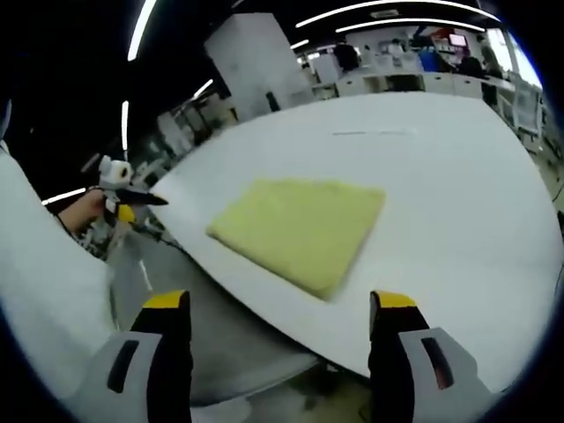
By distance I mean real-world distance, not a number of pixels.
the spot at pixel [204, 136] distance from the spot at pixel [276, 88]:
3.33 metres
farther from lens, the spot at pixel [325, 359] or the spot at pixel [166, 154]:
the spot at pixel [166, 154]
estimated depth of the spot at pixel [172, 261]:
0.44 metres
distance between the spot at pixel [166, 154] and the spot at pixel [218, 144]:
4.46 metres
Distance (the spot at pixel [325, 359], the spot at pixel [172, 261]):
0.45 metres
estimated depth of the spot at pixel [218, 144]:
1.37 metres
